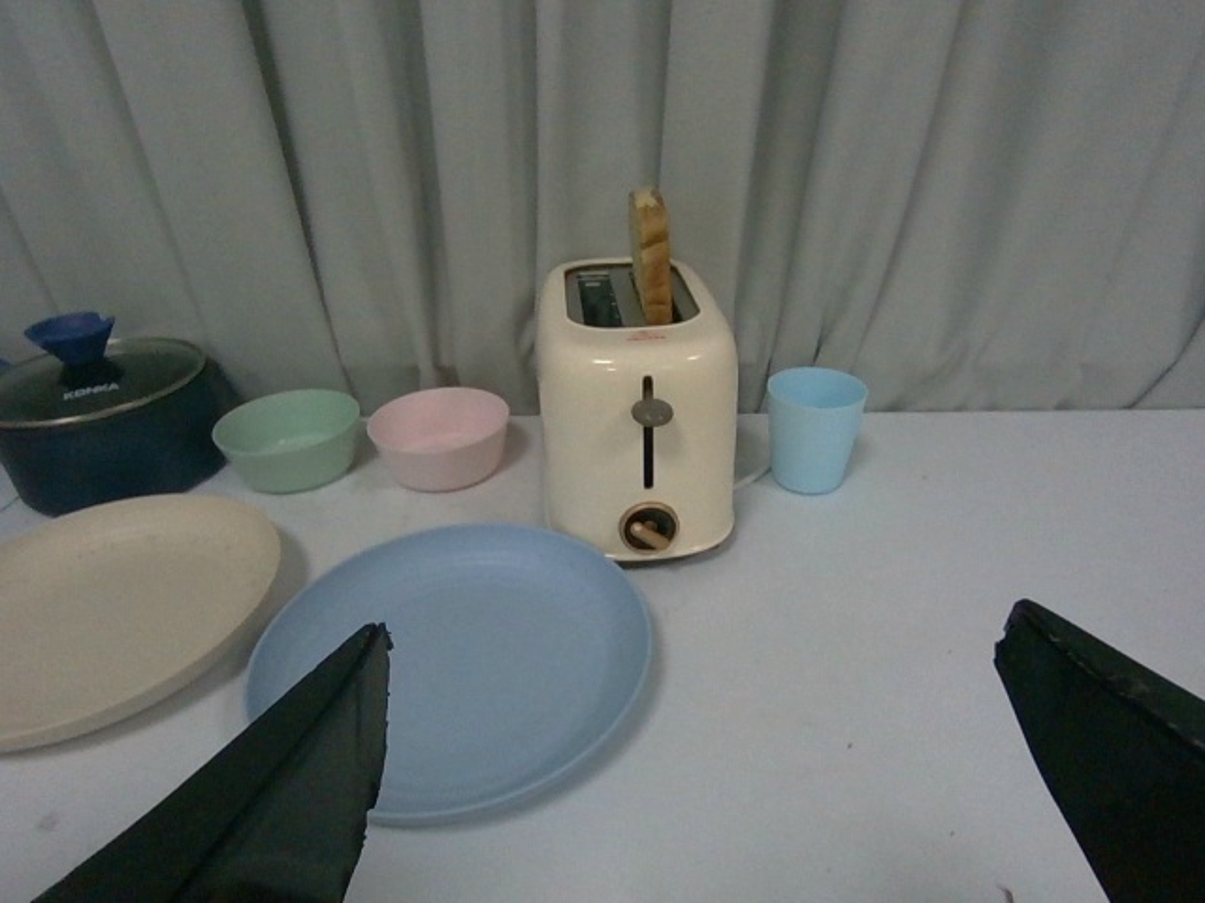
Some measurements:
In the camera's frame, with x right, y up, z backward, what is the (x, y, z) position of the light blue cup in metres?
(0.150, 0.041, -0.558)
